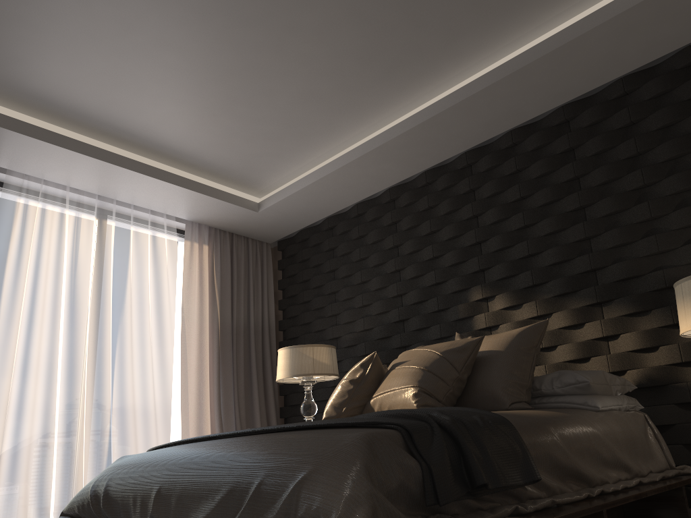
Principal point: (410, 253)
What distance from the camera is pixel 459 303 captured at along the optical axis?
13.7ft

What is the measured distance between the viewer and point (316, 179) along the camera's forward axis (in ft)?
15.1

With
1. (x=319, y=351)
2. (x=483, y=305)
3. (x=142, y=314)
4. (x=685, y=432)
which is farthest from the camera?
(x=142, y=314)

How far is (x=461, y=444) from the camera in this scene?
1869 mm

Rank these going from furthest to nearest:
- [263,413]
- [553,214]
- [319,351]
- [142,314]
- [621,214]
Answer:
[263,413], [142,314], [319,351], [553,214], [621,214]

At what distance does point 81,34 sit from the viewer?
3107mm

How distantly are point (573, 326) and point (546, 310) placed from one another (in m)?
0.19

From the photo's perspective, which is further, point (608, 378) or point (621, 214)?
point (621, 214)

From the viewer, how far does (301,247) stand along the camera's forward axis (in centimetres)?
562

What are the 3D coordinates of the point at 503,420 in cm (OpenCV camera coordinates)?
(34, 61, 217)

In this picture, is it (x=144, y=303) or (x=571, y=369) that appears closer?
(x=571, y=369)

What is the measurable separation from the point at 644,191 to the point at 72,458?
13.2 ft

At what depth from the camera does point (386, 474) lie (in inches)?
65.0

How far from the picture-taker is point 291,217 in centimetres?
531

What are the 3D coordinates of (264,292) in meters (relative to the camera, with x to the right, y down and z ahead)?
(-1.41, 0.38, 5.71)

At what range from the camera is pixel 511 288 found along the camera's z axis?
3.89 metres

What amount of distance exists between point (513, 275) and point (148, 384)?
114 inches

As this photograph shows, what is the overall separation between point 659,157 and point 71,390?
13.4 feet

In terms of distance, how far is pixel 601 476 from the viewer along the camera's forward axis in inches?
96.1

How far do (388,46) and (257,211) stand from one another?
7.45 ft

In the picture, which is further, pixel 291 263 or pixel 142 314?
pixel 291 263

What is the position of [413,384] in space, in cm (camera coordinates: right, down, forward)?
(1, 64, 290)

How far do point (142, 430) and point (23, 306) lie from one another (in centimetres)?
123
